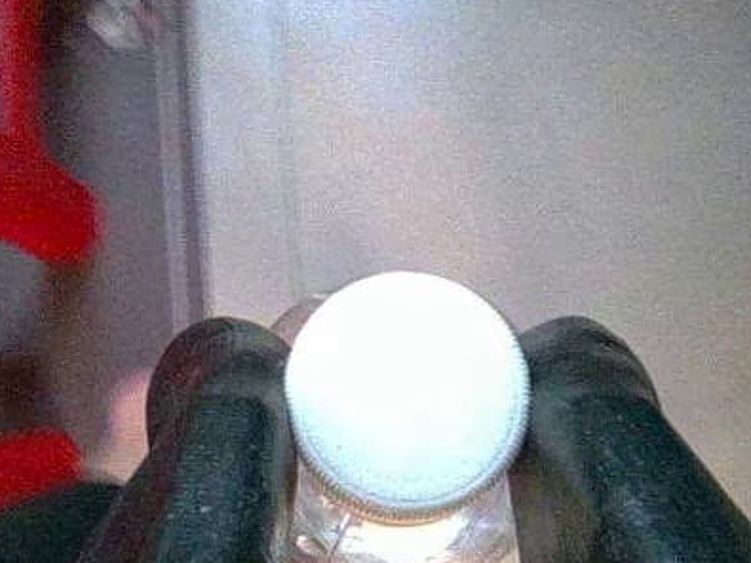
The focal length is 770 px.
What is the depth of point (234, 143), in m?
0.777
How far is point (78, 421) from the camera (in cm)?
75.2
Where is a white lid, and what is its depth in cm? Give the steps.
Location: (404, 388)
Edges: (398, 272), (415, 517)
Apparent span = sqrt((415 - 398)^2 + (517 - 272)^2) = 246 px
Real span: about 3.0 cm
Depth = focal length * real span / apparent span = 770 * 3.0 / 246 = 9.4 cm
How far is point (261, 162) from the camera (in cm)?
76.8
